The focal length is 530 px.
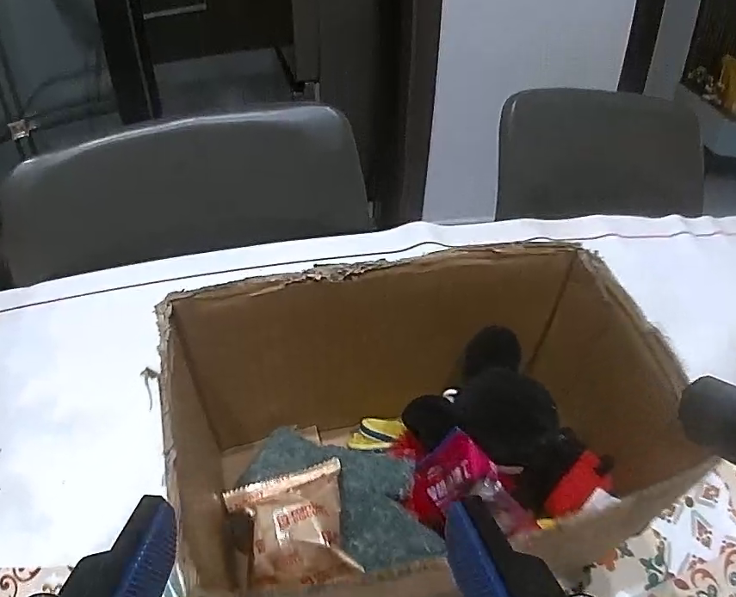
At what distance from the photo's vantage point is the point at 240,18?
269.5cm

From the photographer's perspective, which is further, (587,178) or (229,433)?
(587,178)

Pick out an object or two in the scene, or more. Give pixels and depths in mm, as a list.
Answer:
- open cardboard box [609, 335]: 276 mm
- pink packet [449, 474]: 261 mm
- teal knitted cloth [378, 501]: 275 mm

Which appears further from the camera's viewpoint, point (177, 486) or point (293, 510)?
point (293, 510)

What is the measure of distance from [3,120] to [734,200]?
3.097 meters

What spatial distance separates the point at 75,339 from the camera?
41.7cm

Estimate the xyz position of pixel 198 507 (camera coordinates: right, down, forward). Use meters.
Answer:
(-0.070, 0.086, 0.199)

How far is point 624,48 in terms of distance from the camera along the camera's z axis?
4.270ft

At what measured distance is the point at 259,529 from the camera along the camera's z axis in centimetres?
24.4

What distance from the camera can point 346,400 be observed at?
33.0 cm

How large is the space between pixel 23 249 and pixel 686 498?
0.641 m

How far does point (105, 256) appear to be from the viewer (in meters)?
0.490

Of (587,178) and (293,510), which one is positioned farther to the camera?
(587,178)

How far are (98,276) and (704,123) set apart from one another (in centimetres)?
272.7

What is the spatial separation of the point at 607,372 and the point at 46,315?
18.49 inches

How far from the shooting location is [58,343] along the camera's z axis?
412 millimetres

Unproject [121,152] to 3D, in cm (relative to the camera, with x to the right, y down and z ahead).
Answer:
(-23.4, -14.9, 46.5)

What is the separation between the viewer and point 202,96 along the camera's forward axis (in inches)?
100.63
